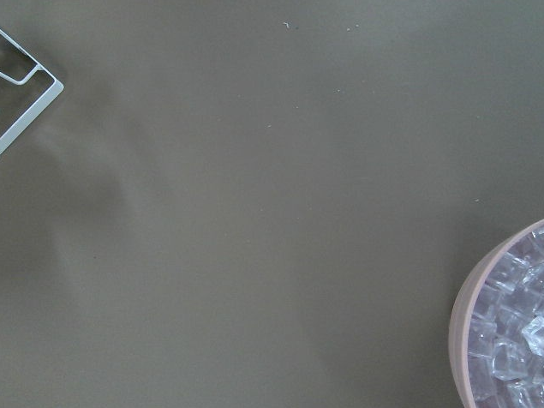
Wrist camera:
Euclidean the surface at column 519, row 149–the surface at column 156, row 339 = 0.370 meters.
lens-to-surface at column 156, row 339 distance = 0.345 meters.
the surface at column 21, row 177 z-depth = 0.370 meters.
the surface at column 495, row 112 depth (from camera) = 0.373 meters.
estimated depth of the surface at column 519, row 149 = 0.367 meters.
